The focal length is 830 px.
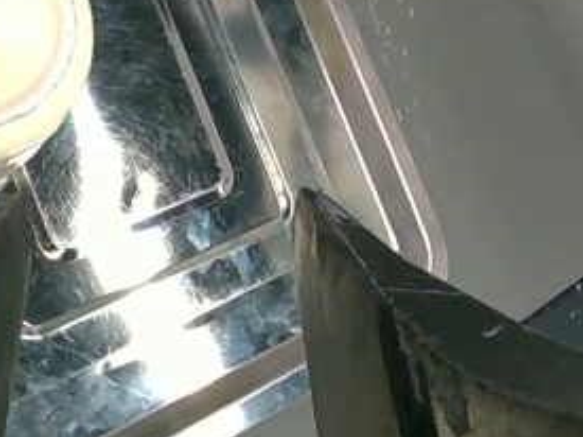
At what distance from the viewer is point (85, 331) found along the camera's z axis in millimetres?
315

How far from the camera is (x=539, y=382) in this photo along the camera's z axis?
0.074 m

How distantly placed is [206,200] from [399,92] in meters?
0.120

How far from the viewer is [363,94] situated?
0.395 m

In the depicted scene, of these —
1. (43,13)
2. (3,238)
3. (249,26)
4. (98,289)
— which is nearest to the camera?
(3,238)

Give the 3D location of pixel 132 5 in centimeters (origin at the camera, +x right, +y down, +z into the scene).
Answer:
(-6.7, -9.0, 34.1)

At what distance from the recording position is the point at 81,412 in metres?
0.311

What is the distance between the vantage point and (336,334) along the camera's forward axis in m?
0.118

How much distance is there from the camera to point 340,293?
114 mm

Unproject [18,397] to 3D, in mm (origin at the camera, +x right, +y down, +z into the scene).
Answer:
(-99, 65, 299)

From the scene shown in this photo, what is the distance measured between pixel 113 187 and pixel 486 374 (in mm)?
267

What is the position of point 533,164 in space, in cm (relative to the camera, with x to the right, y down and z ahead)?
(12.2, -2.9, 45.0)

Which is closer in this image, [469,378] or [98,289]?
[469,378]

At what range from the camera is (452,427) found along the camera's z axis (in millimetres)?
73

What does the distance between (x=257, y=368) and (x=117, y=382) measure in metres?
0.061

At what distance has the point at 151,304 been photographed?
33.0 centimetres

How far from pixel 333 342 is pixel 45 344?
0.696 ft

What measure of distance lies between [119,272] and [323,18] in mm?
155

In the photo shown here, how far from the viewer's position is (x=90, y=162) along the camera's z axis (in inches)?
12.74

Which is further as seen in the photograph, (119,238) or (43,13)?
(119,238)

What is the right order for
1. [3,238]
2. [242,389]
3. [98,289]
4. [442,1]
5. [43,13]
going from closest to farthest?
[3,238], [43,13], [98,289], [242,389], [442,1]

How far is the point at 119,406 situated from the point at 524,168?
0.799ft

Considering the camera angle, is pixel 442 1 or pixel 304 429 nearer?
pixel 304 429
